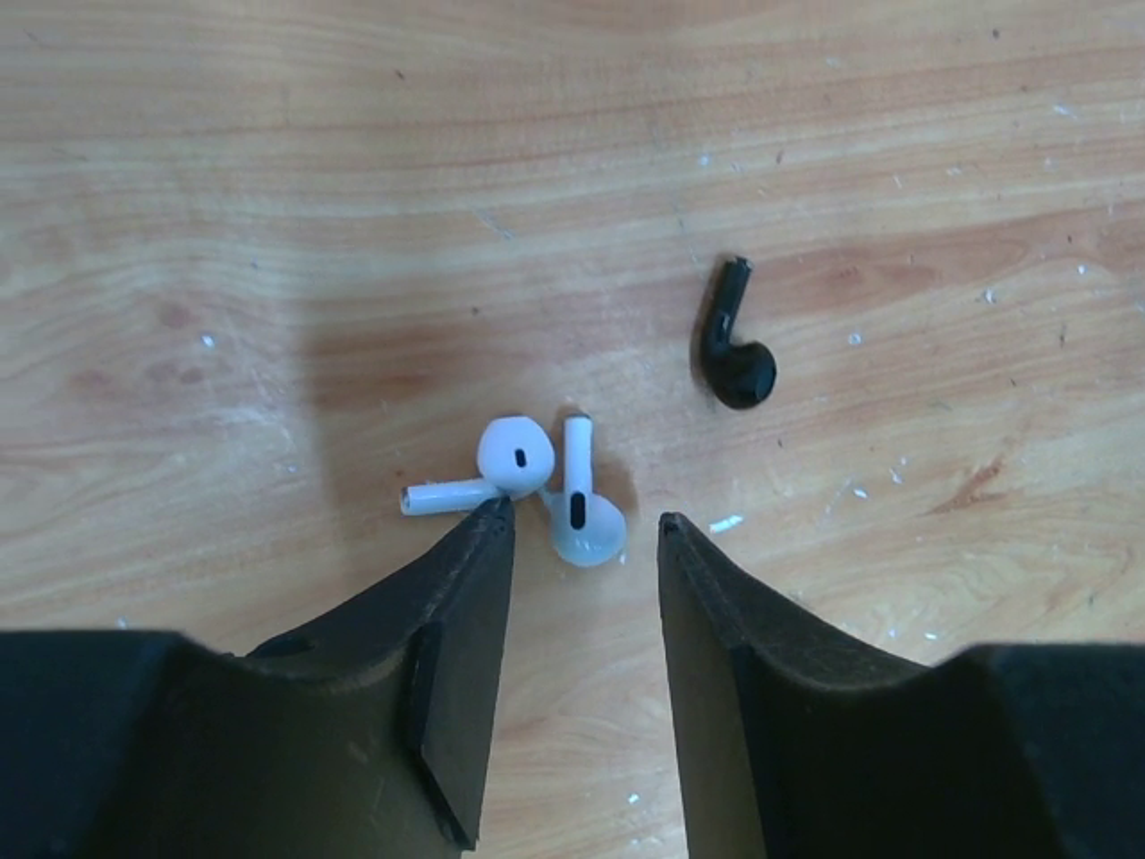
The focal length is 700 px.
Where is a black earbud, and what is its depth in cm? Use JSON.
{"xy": [737, 371], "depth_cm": 14.9}
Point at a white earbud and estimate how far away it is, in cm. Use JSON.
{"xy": [591, 532], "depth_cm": 15.6}
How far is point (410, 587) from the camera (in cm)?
9.6
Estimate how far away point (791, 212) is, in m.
0.155
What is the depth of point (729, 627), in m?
0.084
